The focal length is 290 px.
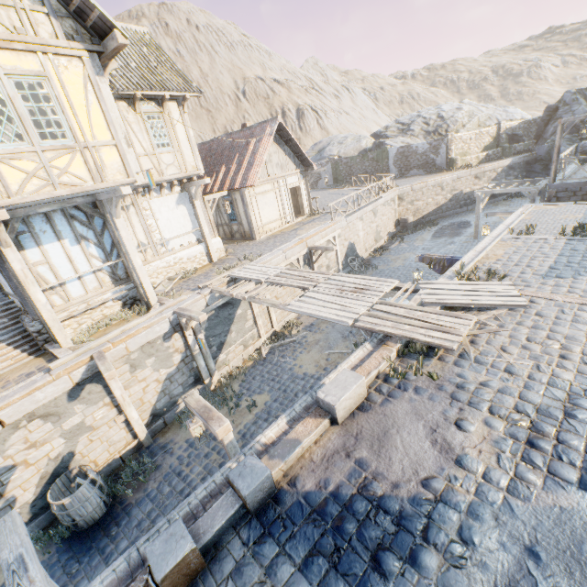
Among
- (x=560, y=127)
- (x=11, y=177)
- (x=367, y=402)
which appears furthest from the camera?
(x=560, y=127)

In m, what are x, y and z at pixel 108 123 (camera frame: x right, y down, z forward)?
(-4.74, -4.37, 7.54)

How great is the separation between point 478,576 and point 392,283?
597 centimetres

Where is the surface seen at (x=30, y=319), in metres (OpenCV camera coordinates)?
(-7.76, 0.77, 8.66)

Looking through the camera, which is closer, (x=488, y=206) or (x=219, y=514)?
(x=219, y=514)

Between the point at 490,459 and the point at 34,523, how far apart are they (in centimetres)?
1001

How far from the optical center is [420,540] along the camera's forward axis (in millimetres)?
2969

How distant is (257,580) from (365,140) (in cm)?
4062

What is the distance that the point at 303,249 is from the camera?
1450 centimetres

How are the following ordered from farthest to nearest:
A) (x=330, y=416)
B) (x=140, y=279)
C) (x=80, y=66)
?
(x=140, y=279) > (x=80, y=66) > (x=330, y=416)

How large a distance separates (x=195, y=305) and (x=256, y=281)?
7.29ft

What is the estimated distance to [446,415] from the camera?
4211 millimetres

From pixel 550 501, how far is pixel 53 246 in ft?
38.6

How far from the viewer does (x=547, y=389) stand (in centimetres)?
427

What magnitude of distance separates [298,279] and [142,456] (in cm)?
707

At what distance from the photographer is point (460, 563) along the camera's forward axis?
275 cm

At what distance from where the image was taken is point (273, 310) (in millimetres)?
13227

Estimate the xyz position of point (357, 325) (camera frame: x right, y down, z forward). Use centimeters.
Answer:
(137, 68, 630)

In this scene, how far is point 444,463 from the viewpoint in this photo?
361 cm

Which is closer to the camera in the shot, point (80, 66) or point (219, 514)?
point (219, 514)

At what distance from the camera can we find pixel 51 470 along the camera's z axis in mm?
7371

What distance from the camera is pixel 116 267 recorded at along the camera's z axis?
9.98 m

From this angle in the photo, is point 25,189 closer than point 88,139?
Yes
